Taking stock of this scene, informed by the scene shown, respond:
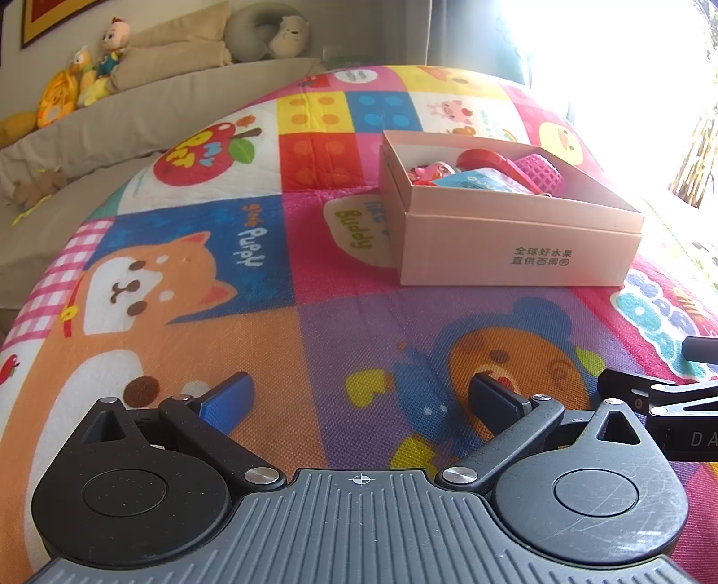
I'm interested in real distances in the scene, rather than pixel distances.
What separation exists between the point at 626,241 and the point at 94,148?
146.0cm

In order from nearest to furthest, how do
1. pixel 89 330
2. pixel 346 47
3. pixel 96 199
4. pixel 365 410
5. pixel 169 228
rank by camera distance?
1. pixel 365 410
2. pixel 89 330
3. pixel 169 228
4. pixel 96 199
5. pixel 346 47

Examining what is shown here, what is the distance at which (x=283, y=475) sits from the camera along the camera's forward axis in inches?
2.46

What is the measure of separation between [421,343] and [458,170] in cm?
21.2

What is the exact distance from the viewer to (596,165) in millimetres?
497

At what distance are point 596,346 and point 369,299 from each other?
0.501 ft

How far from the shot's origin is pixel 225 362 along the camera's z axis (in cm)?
16.7

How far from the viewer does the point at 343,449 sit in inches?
5.13

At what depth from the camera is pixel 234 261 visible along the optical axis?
0.805 ft

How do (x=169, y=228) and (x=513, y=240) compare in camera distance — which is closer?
(x=513, y=240)

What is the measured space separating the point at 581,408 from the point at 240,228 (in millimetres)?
295

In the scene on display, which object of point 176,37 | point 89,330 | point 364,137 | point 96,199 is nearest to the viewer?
point 89,330

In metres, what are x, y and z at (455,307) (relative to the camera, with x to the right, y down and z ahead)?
(0.060, 0.007, 0.204)

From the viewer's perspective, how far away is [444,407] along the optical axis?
0.482 feet

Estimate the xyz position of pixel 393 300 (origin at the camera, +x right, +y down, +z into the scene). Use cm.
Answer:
(2.1, 0.3, 20.9)

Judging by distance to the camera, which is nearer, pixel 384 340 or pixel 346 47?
pixel 384 340

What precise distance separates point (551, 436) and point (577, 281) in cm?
18.2

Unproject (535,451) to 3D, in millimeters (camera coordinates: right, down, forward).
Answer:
(48, 42, 75)

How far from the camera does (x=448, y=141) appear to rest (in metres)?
0.337

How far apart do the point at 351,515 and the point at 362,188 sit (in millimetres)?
355

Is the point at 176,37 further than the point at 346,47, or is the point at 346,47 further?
the point at 346,47

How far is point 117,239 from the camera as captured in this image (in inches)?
10.68

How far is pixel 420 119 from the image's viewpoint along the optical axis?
0.431 m
